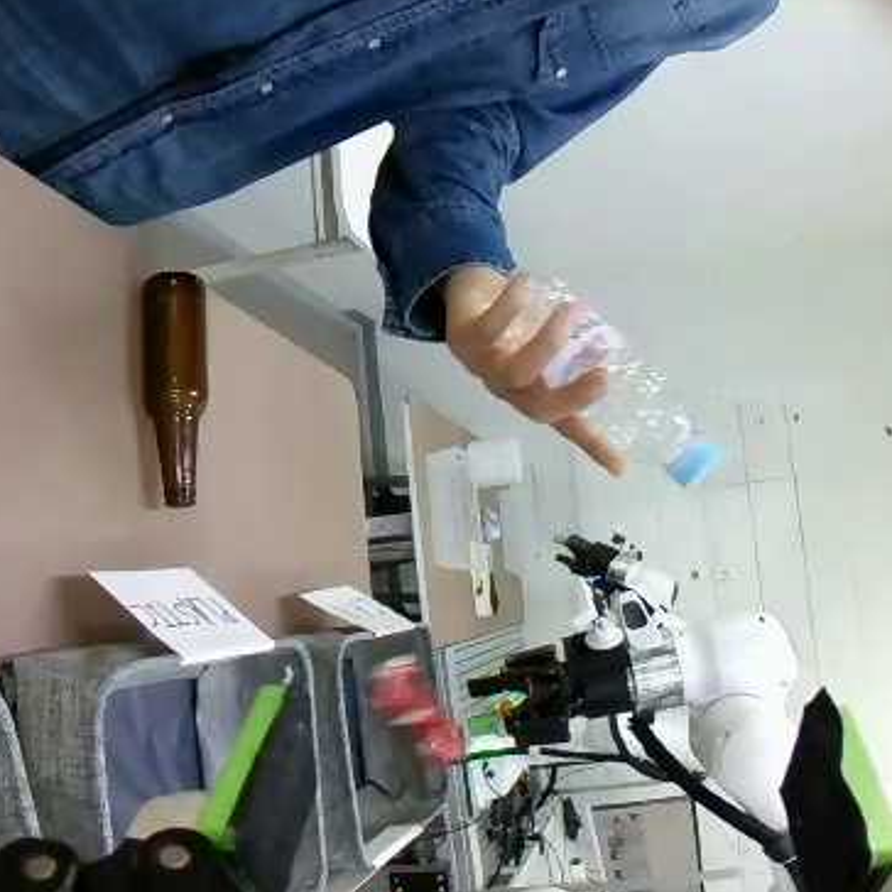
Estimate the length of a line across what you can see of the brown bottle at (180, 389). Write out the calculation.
Real span ~ 5.1 cm
Edge pixels: (145, 389), (207, 389)
Span in the image = 207 - 145 = 62 px
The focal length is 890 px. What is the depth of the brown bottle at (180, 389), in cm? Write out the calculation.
Distance = focal length * real span / span in the image = 890 * 5.1 / 62 = 73.2 cm
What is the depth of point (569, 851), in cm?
283.1
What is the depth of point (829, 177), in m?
2.953
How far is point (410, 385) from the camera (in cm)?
382.7
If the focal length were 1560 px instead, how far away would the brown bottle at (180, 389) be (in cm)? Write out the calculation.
Distance = focal length * real span / span in the image = 1560 * 5.1 / 62 = 128.3 cm
